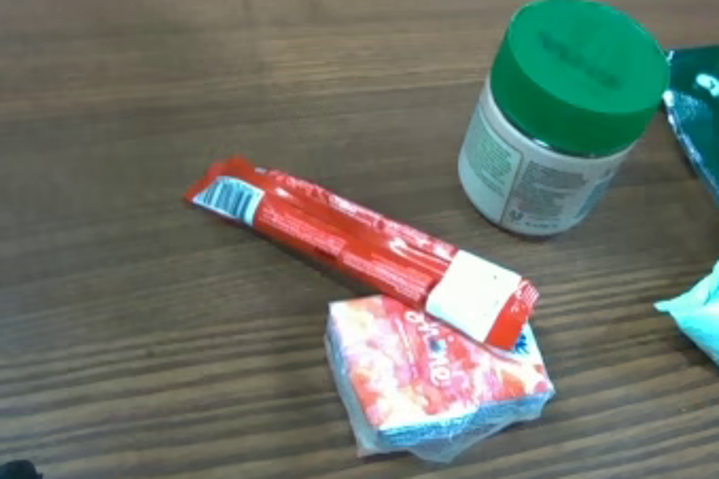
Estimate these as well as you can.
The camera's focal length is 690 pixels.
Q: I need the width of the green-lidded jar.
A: ~6.3 cm
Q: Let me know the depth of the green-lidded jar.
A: ~24.7 cm
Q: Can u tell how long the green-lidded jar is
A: ~10.0 cm
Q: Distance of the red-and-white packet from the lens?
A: ~25.2 cm
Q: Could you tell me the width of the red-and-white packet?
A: ~2.5 cm
